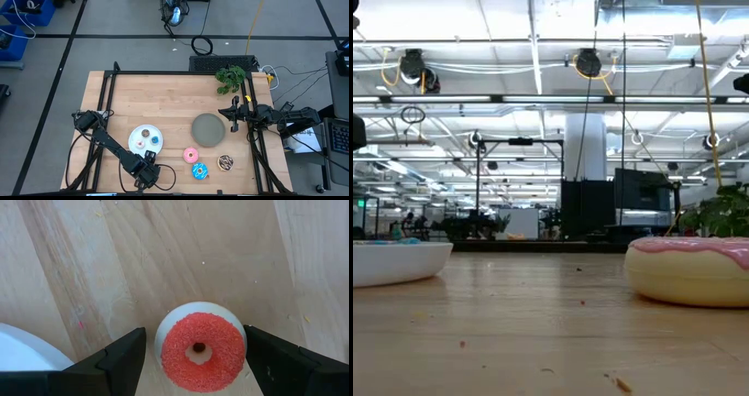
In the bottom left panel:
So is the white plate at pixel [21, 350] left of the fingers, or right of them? left
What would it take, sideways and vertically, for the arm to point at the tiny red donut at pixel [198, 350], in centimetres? right: 0.2 centimeters; down: 0.3 centimeters
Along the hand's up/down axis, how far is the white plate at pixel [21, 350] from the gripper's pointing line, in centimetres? down: 0.5 centimeters
